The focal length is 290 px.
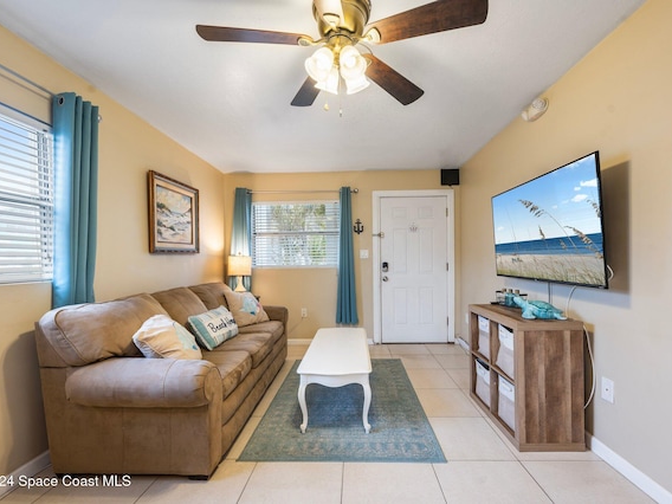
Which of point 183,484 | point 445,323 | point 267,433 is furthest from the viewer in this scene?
point 445,323

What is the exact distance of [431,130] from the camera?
8.62ft

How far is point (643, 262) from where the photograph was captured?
1344mm

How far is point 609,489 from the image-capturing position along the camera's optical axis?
4.52 feet

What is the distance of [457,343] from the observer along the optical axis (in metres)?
3.74

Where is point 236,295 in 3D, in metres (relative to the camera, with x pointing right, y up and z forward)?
(-1.04, -0.46, 3.12)

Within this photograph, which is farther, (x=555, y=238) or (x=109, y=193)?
(x=109, y=193)

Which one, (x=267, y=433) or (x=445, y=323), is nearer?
(x=267, y=433)

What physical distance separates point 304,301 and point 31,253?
2683mm

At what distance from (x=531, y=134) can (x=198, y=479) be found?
10.3 ft

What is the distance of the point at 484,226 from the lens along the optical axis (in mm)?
3056

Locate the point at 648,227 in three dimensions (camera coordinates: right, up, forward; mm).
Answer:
(1508, 116, 1319)

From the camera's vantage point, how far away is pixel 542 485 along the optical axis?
1435 mm

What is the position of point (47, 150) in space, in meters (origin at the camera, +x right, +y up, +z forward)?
(-1.68, 0.59, 1.78)

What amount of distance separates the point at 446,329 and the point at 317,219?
228 cm

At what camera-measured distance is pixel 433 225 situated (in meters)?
3.81

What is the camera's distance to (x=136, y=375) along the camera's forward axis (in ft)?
4.89

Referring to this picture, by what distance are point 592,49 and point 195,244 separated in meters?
3.55

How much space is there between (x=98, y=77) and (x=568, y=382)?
3.45m

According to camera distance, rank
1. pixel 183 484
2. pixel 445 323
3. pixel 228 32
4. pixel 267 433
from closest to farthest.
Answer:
pixel 228 32
pixel 183 484
pixel 267 433
pixel 445 323

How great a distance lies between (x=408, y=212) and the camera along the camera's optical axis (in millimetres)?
3841

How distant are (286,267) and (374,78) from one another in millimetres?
2856

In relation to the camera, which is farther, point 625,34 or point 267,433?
point 267,433
